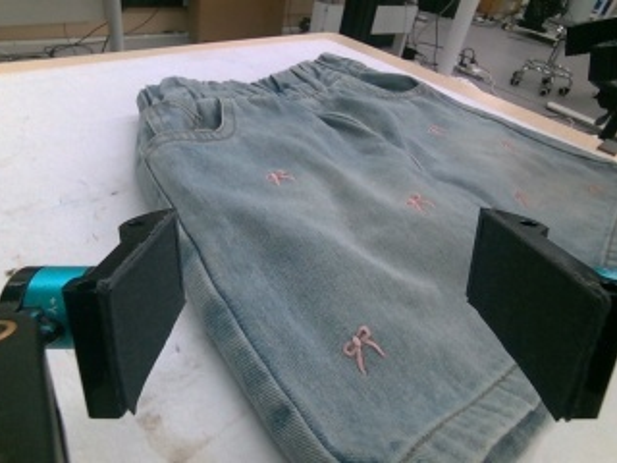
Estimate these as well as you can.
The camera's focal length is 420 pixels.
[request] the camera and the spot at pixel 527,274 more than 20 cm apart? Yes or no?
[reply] No.
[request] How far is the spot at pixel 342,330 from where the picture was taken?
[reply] About 18.4 cm.
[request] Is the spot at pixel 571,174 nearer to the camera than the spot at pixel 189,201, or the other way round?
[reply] The nearer one is the spot at pixel 189,201.
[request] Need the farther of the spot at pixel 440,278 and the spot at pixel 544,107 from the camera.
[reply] My answer is the spot at pixel 544,107.
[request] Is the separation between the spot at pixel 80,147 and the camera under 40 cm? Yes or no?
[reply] Yes.
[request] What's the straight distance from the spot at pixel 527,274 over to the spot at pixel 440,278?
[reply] 14.1 cm or so.
